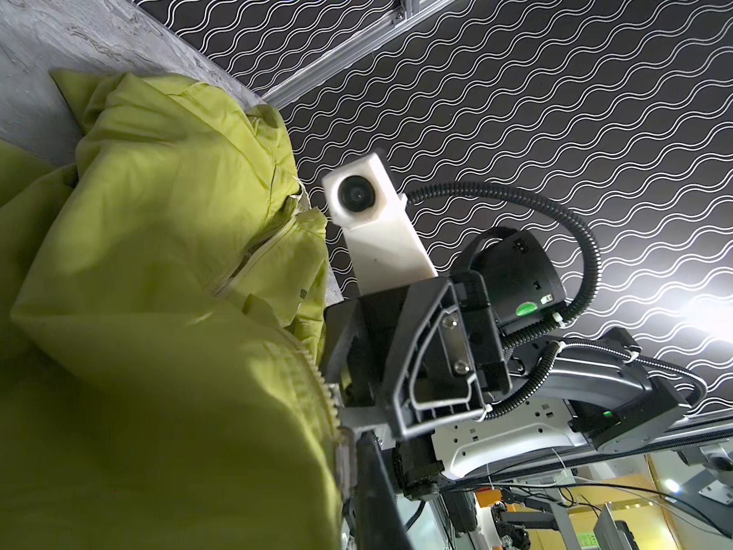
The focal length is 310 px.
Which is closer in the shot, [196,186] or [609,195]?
[196,186]

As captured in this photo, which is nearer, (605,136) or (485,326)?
(485,326)

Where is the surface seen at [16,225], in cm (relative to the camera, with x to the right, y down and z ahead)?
(-19.4, -2.5, 15.3)

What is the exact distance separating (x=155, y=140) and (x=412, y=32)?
0.674m

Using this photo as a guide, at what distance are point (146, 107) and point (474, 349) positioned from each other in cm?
29.3

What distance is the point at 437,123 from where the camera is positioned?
69.4 cm

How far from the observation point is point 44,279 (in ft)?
0.444

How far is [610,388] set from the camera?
0.346 m

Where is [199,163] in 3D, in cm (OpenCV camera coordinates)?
(-14.1, -8.8, 24.4)

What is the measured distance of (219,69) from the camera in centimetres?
49.9

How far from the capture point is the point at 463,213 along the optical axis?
69.1 cm

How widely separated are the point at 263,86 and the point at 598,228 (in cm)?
79.2

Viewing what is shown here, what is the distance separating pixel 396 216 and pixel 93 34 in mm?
372

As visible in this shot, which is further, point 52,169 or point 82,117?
point 82,117

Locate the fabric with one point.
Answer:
(149, 238)

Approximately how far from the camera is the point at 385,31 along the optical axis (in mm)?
681

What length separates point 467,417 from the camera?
5.53 inches

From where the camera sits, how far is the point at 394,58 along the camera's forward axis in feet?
2.278
